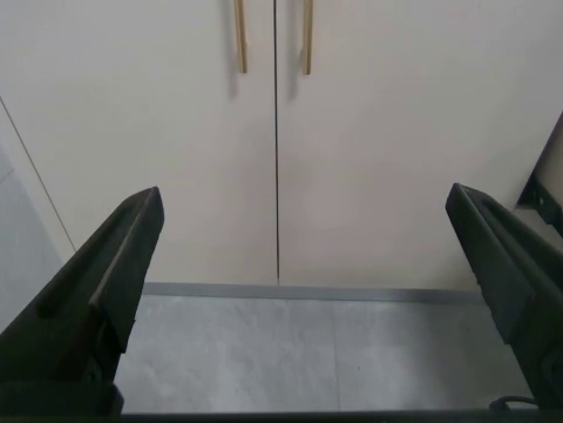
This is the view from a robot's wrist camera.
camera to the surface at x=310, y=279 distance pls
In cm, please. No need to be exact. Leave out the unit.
82
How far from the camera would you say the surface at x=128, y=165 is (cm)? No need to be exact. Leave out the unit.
63
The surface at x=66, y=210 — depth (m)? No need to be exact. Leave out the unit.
0.70
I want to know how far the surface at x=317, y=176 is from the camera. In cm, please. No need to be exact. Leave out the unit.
65
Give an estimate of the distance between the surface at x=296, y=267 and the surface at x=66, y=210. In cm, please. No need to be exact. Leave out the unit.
45
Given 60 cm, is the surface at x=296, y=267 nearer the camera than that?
No
